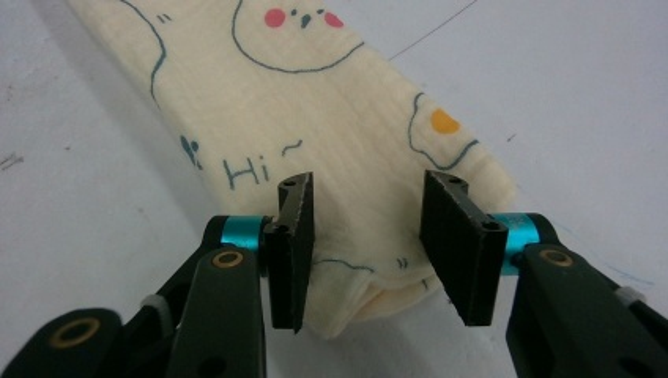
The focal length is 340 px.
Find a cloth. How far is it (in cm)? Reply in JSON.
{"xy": [284, 101], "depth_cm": 11.9}
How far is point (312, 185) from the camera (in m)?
0.095
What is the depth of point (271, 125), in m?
0.115
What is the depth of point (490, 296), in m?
0.067
